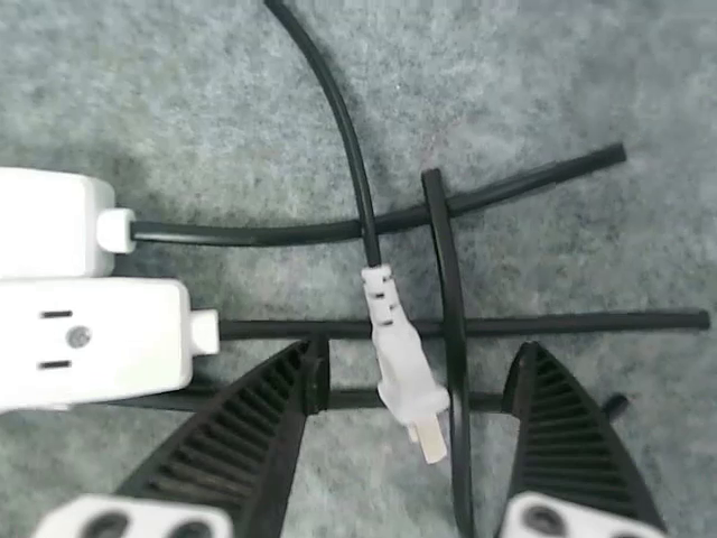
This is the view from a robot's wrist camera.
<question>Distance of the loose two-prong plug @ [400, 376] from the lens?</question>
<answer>12.9 cm.</answer>
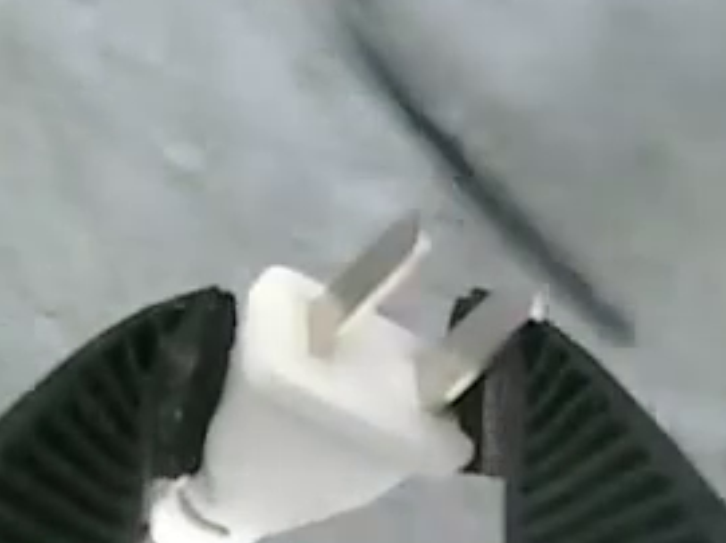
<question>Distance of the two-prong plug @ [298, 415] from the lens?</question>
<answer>11.2 cm.</answer>
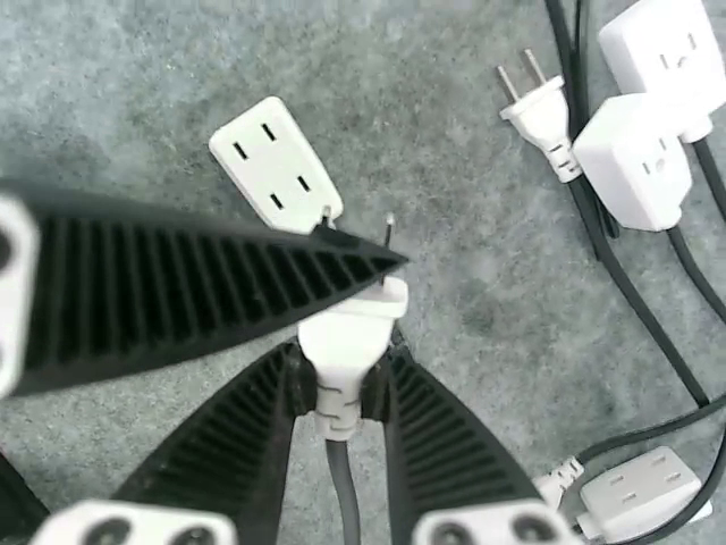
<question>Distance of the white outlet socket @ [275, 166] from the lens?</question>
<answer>18.5 cm.</answer>
